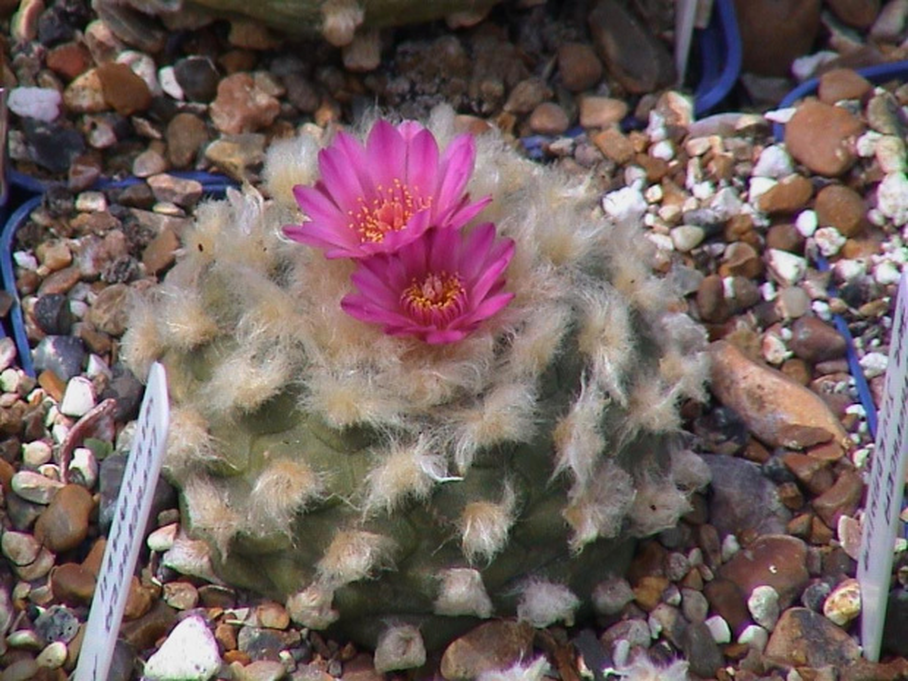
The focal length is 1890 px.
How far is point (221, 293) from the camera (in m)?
0.39
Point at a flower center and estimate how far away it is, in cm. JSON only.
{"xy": [387, 211], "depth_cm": 37.6}
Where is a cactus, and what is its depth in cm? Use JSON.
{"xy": [422, 416], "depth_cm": 36.8}
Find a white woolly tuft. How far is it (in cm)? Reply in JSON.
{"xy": [607, 339], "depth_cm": 38.1}
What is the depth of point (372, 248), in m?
0.36
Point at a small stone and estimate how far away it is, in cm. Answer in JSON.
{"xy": [810, 640], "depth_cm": 40.4}
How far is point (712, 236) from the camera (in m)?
0.49
